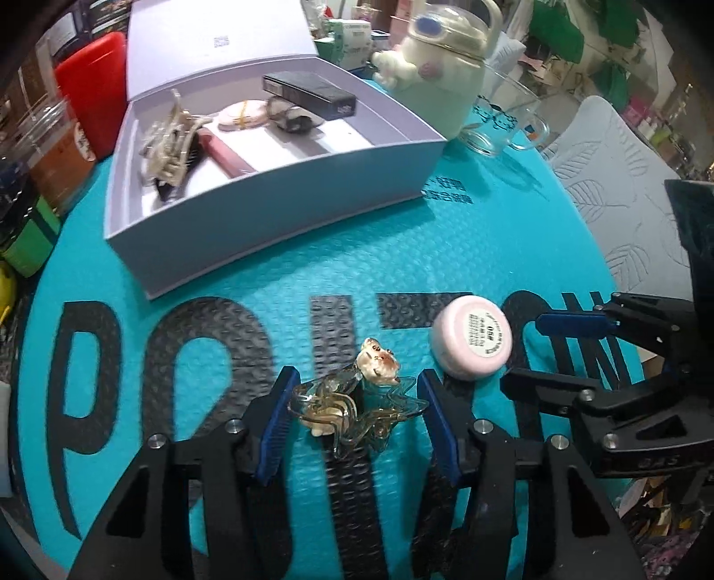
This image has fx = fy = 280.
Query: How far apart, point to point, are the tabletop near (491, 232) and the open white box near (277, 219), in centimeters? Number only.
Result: 17.6
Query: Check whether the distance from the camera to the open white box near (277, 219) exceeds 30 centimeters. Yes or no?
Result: No
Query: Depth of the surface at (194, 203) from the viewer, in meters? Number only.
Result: 0.106
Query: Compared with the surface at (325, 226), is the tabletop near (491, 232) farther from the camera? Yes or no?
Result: Yes
